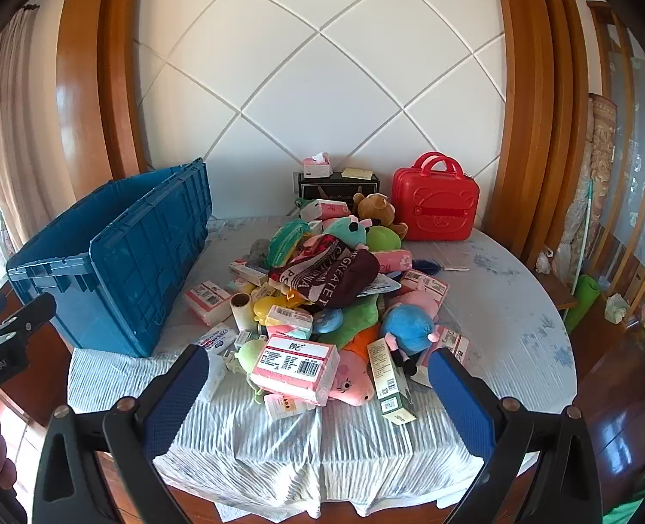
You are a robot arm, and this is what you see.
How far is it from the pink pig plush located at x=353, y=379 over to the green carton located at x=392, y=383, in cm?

6.5 centimetres

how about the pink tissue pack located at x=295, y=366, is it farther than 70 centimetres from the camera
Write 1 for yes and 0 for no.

0

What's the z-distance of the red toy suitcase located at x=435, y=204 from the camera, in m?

0.782 metres

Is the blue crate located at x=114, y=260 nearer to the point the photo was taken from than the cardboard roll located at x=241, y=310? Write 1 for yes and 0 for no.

1

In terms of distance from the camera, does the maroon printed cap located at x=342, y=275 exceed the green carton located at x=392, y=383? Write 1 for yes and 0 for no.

1

